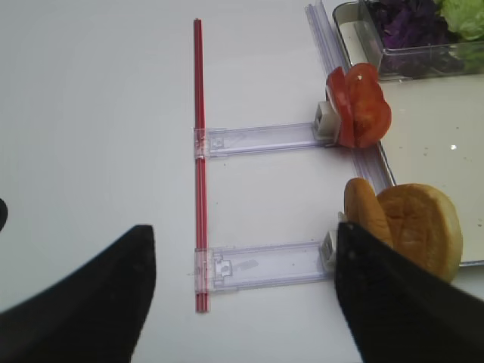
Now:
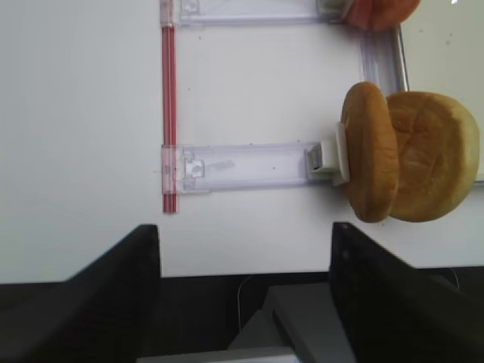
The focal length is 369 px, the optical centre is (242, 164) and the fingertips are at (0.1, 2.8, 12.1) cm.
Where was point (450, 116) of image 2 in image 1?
[428, 197]
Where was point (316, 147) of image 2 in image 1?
[326, 238]
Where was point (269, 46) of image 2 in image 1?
[280, 167]
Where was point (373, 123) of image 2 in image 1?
[363, 202]
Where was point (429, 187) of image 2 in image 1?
[427, 260]
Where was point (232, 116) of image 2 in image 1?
[253, 222]
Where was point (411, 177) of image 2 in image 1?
[410, 254]
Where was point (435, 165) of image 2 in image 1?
[427, 239]
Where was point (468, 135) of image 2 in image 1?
[445, 209]
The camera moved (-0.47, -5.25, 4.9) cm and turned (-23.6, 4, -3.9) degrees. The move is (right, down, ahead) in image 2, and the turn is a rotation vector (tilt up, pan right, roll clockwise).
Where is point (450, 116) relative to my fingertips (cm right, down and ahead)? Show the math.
Match in image 1: (428, 197)
Lens distortion: small
With the camera's turn undone = (428, 197) rotated by (23.6, -4, 3.9) degrees = (406, 54)
Shift in y = 54 - 116 = -62 px
Pixels from centre = 54 - 164 = -110 px
Depth = (focal length · move down - pixels from centre · move ahead) / shift = (369 · (-5.25) - (-110) · 4.9) / (-62) = (-1937.25 - (-539)) / (-62) = -1398.25 / (-62) = 22.6 cm
Right of the camera ≈ 12.5 cm
Down from the camera ≈ -2.9 cm
Offset = (right, down, depth) - fingertips = (12.5, -2.9, 22.6) - (0.1, 2.8, 12.1) = (12.4, -5.7, 10.5) cm
Between the fingers? no
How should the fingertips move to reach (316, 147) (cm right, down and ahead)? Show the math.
Match in image 1: (326, 238)
Lens distortion: small
With the camera's turn undone = (326, 238) rotated by (23.6, -4, 3.9) degrees = (299, 89)
Shift in y = 89 - 147 = -58 px
Pixels from centre = 89 - 164 = -75 px
Depth = (focal length · move down - pixels from centre · move ahead) / shift = (369 · (-5.25) - (-75) · 4.9) / (-58) = (-1937.25 - (-367.5)) / (-58) = -1569.75 / (-58) = 27.1 cm
Right of the camera = (x - centre x) · depth / focal length = (316 - 242) · 27.1 / 369 = 5.4 cm
Down from the camera = (y - centre y) · depth / focal length = (147 - 164) · 27.1 / 369 = -1.2 cm
Offset = (right, down, depth) - fingertips = (5.4, -1.2, 27.1) - (0.1, 2.8, 12.1) = (5.3, -4.0, 15.0) cm
Between the fingers? no
